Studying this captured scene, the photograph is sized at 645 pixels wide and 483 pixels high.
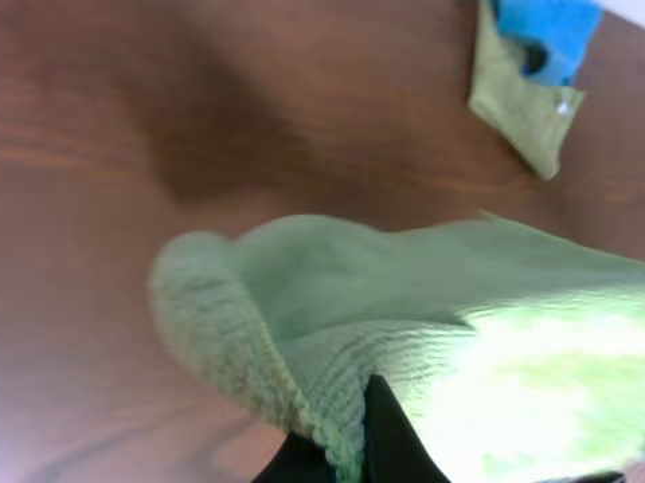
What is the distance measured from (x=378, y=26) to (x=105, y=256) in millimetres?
366

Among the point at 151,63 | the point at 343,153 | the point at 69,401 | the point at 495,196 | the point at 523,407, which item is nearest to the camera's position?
the point at 523,407

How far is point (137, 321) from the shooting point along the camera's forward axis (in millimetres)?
330

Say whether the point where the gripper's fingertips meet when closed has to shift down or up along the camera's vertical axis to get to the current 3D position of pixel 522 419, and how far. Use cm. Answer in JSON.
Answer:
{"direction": "down", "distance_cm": 3.8}

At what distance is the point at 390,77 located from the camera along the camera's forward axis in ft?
1.567

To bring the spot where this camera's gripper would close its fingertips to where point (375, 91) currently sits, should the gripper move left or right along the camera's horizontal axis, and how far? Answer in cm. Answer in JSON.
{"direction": "right", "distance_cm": 5.2}

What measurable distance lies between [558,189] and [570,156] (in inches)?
2.68

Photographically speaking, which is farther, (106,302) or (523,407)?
(106,302)

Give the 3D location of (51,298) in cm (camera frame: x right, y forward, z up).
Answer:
(-18.4, 30.8, -3.9)

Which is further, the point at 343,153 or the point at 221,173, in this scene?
the point at 343,153

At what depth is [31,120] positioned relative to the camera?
12.44 inches

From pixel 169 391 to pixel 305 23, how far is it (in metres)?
0.358

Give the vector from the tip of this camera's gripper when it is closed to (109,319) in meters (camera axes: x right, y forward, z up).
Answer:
(-0.158, 0.227, -0.023)

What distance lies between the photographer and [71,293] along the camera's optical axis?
1.029 ft

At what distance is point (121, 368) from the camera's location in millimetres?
322

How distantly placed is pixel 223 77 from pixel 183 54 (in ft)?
0.118

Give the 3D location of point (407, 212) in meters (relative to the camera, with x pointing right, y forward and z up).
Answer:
(0.092, 0.465, 0.031)

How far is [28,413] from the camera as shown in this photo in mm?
294

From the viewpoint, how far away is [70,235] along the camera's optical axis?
318 mm

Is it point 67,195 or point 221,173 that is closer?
point 67,195

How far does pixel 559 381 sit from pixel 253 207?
0.277 m

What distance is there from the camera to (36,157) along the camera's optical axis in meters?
0.314

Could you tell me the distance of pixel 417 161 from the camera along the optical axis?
48.1 cm

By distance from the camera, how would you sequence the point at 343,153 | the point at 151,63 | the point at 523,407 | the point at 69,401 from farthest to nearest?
the point at 343,153 > the point at 151,63 > the point at 69,401 > the point at 523,407

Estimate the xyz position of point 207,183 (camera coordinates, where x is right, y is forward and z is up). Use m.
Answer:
(-0.094, 0.368, 0.048)

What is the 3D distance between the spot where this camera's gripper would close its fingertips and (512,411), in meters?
0.104

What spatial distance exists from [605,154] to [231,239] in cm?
63.5
